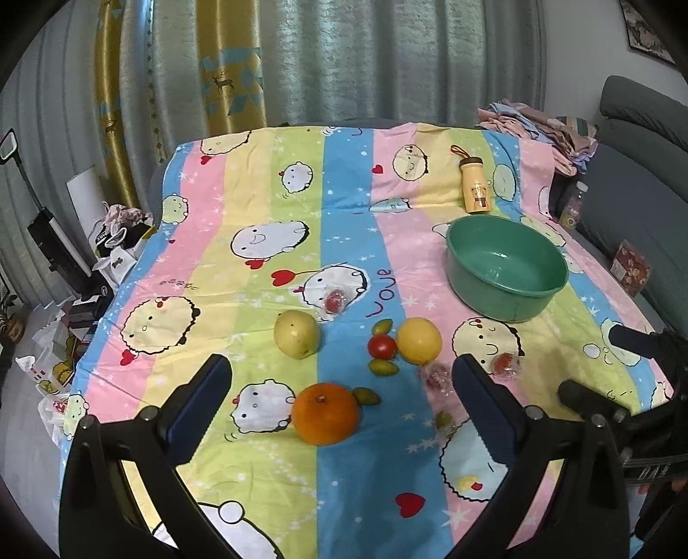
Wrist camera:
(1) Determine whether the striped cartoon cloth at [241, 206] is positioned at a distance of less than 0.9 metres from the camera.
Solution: Yes
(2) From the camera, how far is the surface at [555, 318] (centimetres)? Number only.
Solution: 31.9
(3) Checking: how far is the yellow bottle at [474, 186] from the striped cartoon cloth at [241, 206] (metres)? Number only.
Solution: 0.570
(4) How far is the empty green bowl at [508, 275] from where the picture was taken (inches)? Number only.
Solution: 15.9
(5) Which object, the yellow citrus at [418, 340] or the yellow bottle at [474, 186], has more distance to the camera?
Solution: yellow bottle
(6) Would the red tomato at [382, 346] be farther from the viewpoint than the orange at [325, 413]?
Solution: Yes
